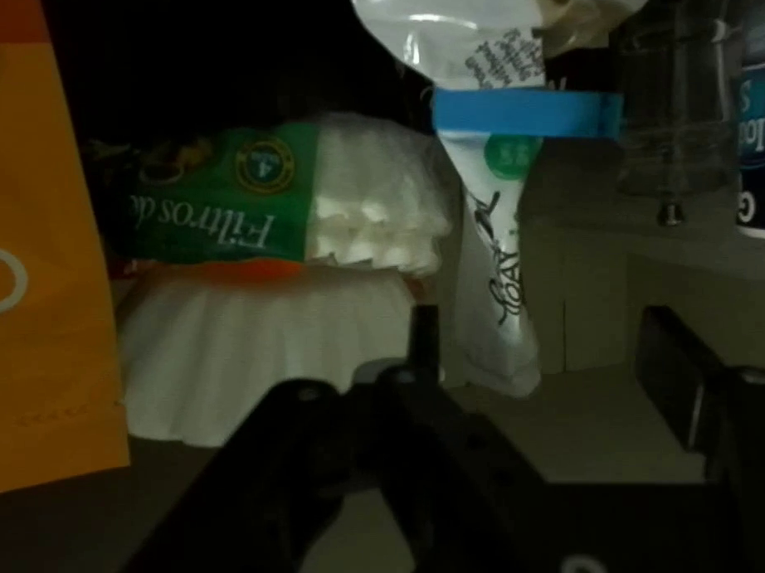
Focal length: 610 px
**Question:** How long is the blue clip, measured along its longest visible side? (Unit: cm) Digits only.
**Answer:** 6.3

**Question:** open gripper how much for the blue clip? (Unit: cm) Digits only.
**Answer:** 1.5

